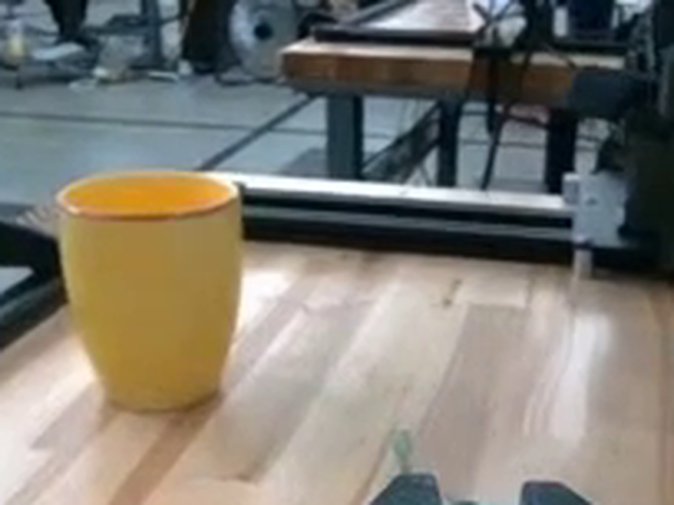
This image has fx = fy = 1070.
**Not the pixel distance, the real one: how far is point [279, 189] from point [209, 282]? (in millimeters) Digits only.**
341

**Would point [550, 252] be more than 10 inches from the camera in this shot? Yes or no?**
Yes

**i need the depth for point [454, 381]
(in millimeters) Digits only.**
557

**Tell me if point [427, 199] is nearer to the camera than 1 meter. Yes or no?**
Yes

